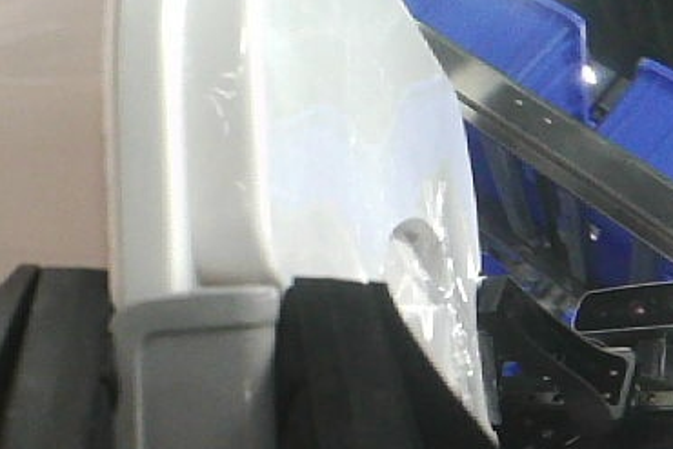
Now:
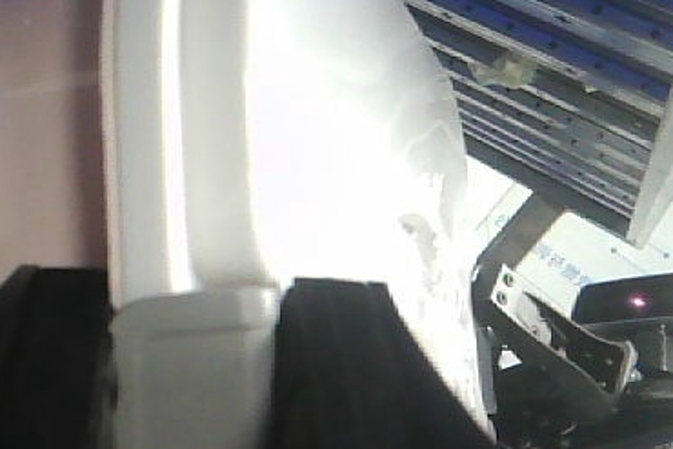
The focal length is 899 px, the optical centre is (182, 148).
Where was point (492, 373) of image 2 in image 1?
[495, 383]
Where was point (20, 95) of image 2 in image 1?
[22, 99]
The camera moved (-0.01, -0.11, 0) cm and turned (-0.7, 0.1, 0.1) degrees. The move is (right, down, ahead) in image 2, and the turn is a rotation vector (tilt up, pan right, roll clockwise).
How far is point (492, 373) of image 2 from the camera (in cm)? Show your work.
In image 1: (495, 383)
Lens distortion: small
Without the rotation = (495, 383) rotated by (0.7, -0.1, -0.1) degrees = (493, 371)
Disparity in y = 371 − 373 = -2 px, too small to triangulate
Depth by eye ≈ 41.3 cm
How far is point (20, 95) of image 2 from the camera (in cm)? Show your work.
In image 1: (22, 99)
Lens distortion: small
Without the rotation = (22, 99) rotated by (0.7, -0.1, -0.1) degrees = (20, 88)
Disparity in y = 88 − 95 = -7 px, too small to triangulate
Depth by eye ≈ 14.8 cm
